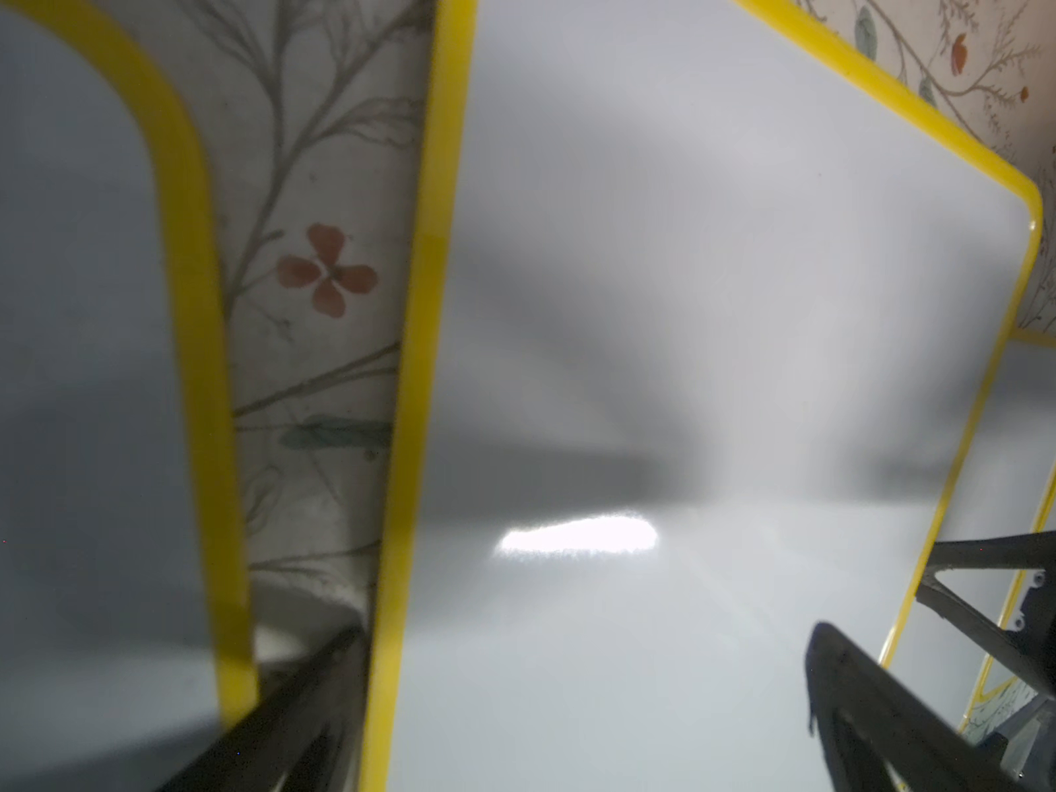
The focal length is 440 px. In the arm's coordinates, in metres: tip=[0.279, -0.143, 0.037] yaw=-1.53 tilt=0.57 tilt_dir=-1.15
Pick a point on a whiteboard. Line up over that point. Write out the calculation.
Whiteboard: pixel (705, 367)
Spot straight below the gripper: (544, 592)
Gap right in the image ≈ 0.045 m
Gap up in the image ≈ 0.049 m
Image right, in the arm's axes = (cos(yaw), sin(yaw)) = (cos(-1.53), sin(-1.53)) = (0.041, -0.999)
Image up, in the arm's axes = (-sin(yaw), cos(yaw)) = (0.999, 0.041)
Move = gap right × image right + gap up × image up = 0.045 × (0.041, -0.999) + 0.049 × (0.999, 0.041) = (0.051, -0.043) m
New position = tip + move = (0.279, -0.143) + (0.051, -0.043) = (0.330, -0.186) m
Distance to move = √(0.051² + (-0.043)²) = 0.067 m
Already lined up (within 0.02 m)? 0.067 ≥ 0.02, so no
